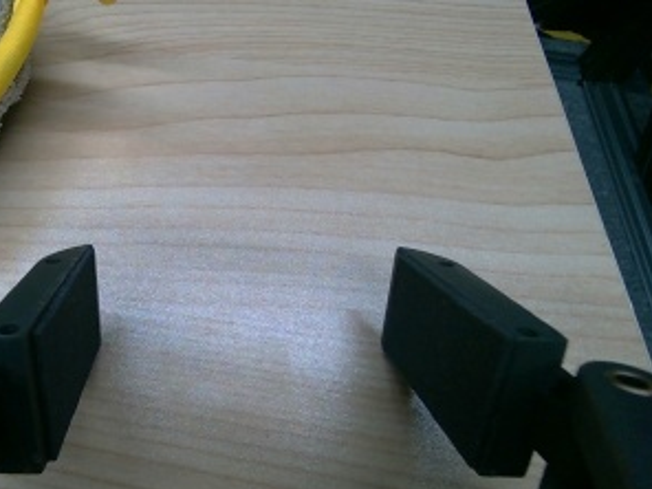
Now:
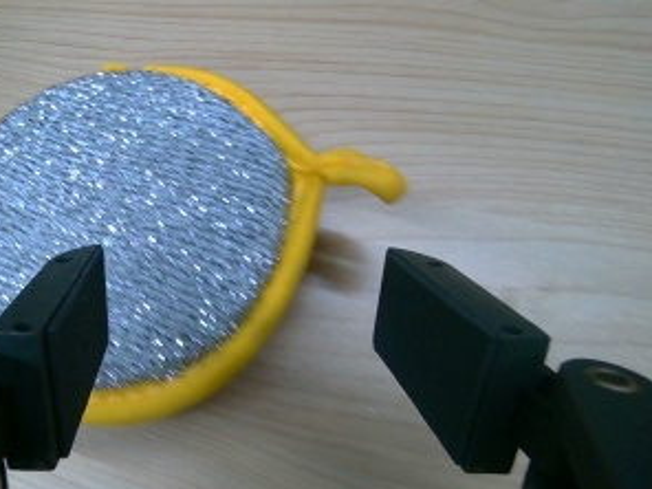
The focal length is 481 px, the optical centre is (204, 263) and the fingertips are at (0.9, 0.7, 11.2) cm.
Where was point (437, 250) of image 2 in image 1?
[191, 91]
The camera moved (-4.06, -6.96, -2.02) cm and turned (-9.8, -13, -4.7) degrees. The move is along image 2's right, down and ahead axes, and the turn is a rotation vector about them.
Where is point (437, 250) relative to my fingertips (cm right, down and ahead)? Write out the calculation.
In image 1: (191, 91)
Lens distortion: small
With the camera's turn undone = (191, 91) rotated by (9.8, 13, 4.7) degrees = (325, -11)
Shift in y = -11 − 250 = -261 px
Pixels from centre = -11 − 263 = -274 px
Depth = (focal length × move down − pixels from centre × move ahead) / shift = (481 × (-6.96) − (-274) × (-2.02)) / (-261) = (-3347.76 − 553.48) / (-261) = -3901.24 / (-261) = 14.9 cm
Right of the camera = (x − centre x) × depth / focal length = (437 − 204) × 14.9 / 481 = 7.2 cm
Down from the camera = (y − centre y) × depth / focal length = (250 − 263) × 14.9 / 481 = -0.4 cm
From the fingertips = (right, down, depth) − fingertips = (7.2, -0.4, 14.9) − (0.9, 0.7, 11.2) = (6.3, -1.1, 3.7) cm
Between the fingers? no
